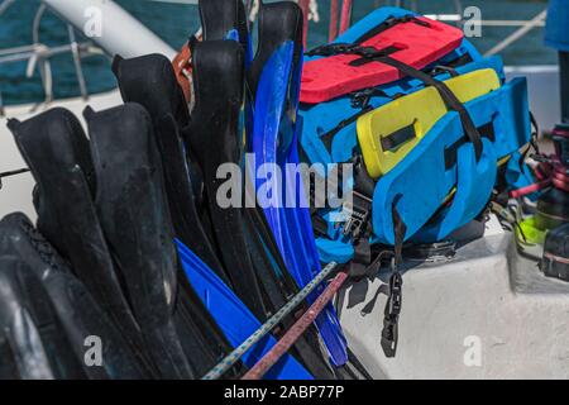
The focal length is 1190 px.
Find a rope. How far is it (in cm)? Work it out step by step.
Location: (268, 325)
Edge pixels: (201, 379), (336, 263)
Apparent size = √((336 − 201)² + (379 − 263)²) = 178 px
Real size ≈ 27.4 cm
Depth = focal length × real size / apparent size = 1190 × 27.4 / 178 = 183.2 cm
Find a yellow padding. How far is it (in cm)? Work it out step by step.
Location: (414, 119)
Edge pixels: (362, 152), (493, 70)
Apparent size = √((493 − 362)² + (152 − 70)²) = 155 px
Real size ≈ 29.5 cm
Depth = focal length × real size / apparent size = 1190 × 29.5 / 155 = 226.5 cm
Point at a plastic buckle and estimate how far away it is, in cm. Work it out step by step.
Location: (357, 215)
Edge pixels: (353, 239), (359, 193)
Apparent size = √((359 − 353)² + (239 − 193)²) = 46 px
Real size ≈ 8.7 cm
Depth = focal length × real size / apparent size = 1190 × 8.7 / 46 = 225.1 cm
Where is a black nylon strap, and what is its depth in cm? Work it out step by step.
Location: (412, 74)
Edge pixels: (324, 46), (481, 137)
Apparent size = √((481 − 324)² + (137 − 46)²) = 181 px
Real size ≈ 35.7 cm
Depth = focal length × real size / apparent size = 1190 × 35.7 / 181 = 234.7 cm
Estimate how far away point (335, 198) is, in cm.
220.6
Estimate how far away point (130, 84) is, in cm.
195.9
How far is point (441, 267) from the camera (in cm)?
231.1
